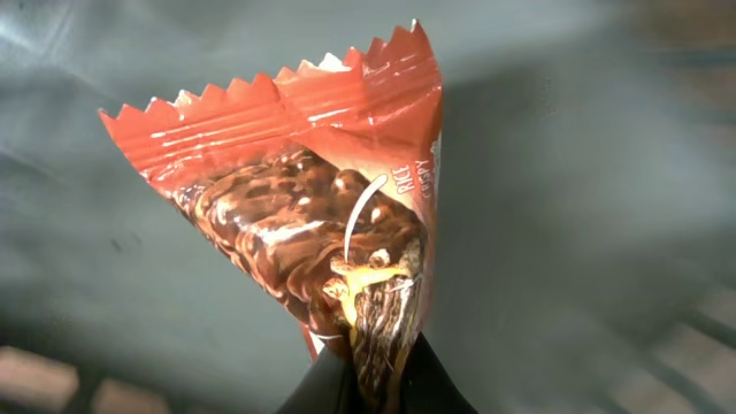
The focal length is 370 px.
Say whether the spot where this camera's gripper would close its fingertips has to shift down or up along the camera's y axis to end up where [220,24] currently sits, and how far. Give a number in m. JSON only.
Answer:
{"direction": "up", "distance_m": 0.098}

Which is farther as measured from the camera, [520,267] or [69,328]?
[520,267]

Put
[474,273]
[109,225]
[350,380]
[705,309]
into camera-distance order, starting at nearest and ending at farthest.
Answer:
[350,380], [109,225], [474,273], [705,309]

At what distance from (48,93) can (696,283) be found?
335mm

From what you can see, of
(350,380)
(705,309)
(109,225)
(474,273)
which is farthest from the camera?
(705,309)

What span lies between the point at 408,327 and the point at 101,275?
0.485 ft

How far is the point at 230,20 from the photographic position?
130 millimetres

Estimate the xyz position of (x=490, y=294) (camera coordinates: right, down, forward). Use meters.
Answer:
(0.064, 0.047, 0.199)

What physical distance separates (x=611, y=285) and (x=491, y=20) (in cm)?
16.6

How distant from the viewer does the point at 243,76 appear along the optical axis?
0.138 metres

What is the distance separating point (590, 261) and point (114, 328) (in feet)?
0.782

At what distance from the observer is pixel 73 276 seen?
15.3 centimetres

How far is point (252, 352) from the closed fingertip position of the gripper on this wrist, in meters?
0.107

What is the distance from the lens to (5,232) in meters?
0.143

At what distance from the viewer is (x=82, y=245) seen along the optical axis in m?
0.150

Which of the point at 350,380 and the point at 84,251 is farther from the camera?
the point at 84,251

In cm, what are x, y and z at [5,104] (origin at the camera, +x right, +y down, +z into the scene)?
(-12.8, -3.6, 13.0)

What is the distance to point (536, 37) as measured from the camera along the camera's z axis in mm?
152

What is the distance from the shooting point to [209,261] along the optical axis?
160 mm

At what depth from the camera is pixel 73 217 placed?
14.5cm

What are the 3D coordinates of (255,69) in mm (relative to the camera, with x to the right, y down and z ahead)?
(-42, -51, 137)

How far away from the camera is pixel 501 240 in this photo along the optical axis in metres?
0.188

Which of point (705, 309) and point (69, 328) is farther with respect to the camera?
point (705, 309)

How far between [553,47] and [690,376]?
19.8 centimetres

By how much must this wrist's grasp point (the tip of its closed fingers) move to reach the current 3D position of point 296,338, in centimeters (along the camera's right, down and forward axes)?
(-3.5, 3.0, 8.7)

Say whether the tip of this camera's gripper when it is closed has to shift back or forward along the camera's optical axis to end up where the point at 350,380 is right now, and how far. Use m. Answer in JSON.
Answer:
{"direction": "back", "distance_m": 0.026}

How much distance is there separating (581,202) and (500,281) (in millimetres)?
57
